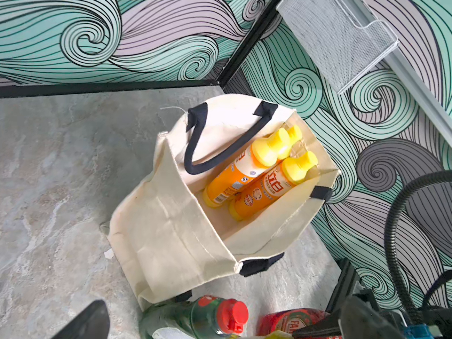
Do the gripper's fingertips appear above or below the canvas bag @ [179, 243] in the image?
below
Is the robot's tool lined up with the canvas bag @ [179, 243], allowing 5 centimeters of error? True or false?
false
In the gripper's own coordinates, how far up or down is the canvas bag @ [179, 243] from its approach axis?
9.3 centimeters down
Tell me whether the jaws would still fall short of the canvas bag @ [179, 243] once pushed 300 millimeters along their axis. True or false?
false
